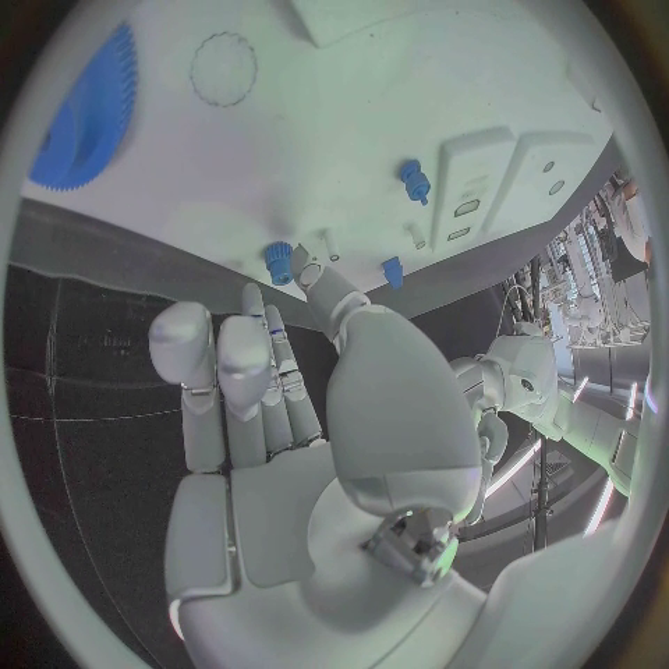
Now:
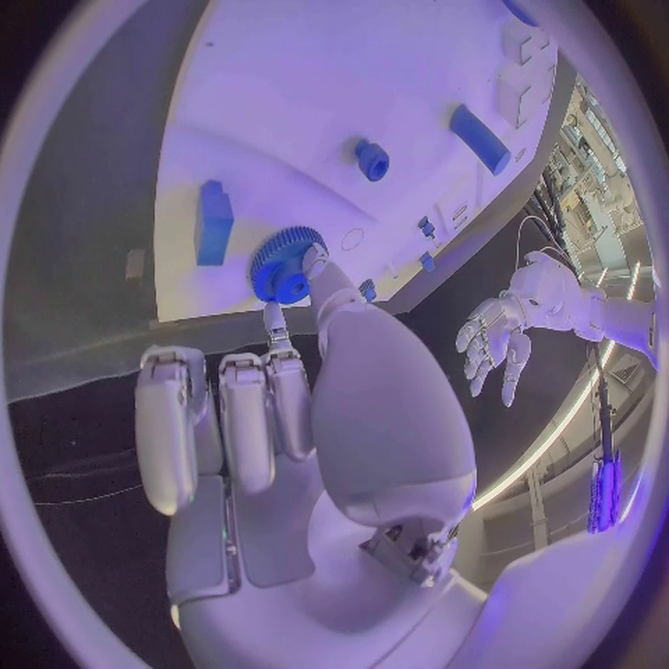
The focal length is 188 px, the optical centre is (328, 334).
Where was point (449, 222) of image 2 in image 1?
[446, 217]
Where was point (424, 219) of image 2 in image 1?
[415, 163]
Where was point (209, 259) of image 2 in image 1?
moved
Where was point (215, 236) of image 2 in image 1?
moved
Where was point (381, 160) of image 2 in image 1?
moved
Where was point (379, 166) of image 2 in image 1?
moved
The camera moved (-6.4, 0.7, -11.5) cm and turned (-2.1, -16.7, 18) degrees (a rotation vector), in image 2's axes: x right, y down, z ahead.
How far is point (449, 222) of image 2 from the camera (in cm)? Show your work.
In image 1: (446, 217)
Lens distortion: too large to triangulate
Depth by eye ≈ 20.5 cm
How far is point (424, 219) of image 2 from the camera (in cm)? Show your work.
In image 1: (415, 163)
Lens distortion: too large to triangulate
Depth by eye ≈ 18.3 cm
